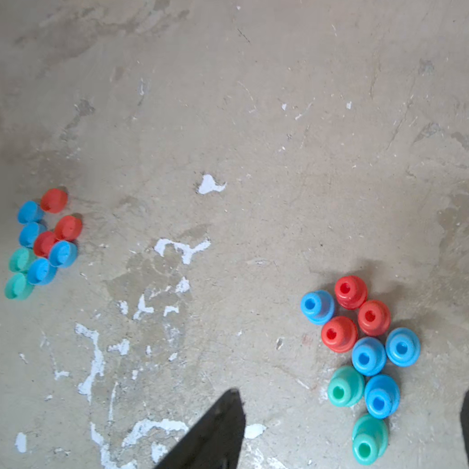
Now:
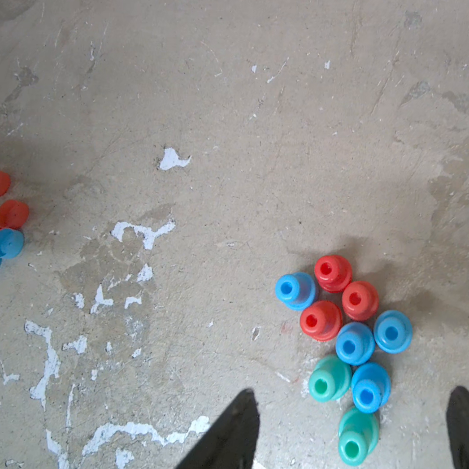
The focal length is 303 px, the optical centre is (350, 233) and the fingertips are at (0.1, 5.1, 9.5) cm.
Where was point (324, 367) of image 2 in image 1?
[341, 376]
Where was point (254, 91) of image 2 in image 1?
[284, 127]
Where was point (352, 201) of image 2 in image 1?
[368, 227]
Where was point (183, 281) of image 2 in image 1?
[216, 294]
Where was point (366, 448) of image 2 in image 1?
[376, 451]
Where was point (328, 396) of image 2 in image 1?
[344, 402]
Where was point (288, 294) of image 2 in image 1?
[311, 309]
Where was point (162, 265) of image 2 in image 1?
[198, 278]
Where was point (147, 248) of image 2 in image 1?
[185, 263]
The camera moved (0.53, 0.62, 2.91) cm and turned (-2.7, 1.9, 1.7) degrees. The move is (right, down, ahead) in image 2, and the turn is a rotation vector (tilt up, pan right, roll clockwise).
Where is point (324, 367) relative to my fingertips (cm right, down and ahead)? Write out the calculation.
Same point in image 1: (341, 376)
Lens distortion: small
Corrected for the turn = (341, 376) rotated by (2.7, -1.9, -1.7) degrees = (335, 359)
Disparity in x = 335 - 324 = 11 px
Pixels from centre = 335 - 350 = -15 px
Depth = (focal length * move right - pixels from centre * move ahead) / disparity = (303 * 0.53 - (-15) * 2.91) / 11 = (160.59 - (-43.65)) / 11 = 204.24 / 11 = 18.6 cm
Right of the camera ~ -1.6 cm
Down from the camera ~ 7.7 cm
From the fingertips = (right, down, depth) - fingertips = (-1.6, 7.7, 18.6) - (0.1, 5.1, 9.5) = (-1.7, 2.6, 9.1) cm
Between the fingers? no
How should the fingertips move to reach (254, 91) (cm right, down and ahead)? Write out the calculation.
Same point in image 1: (284, 127)
Lens distortion: small, but non-square pixels can throw off triangulation
Depth by eye ~ 28.2 cm
Right of the camera ~ -8.9 cm
Down from the camera ~ -12.3 cm
From the fingertips = (right, down, depth) - fingertips = (-8.9, -12.3, 28.2) - (0.1, 5.1, 9.5) = (-9.0, -17.4, 18.7) cm
Between the fingers? no
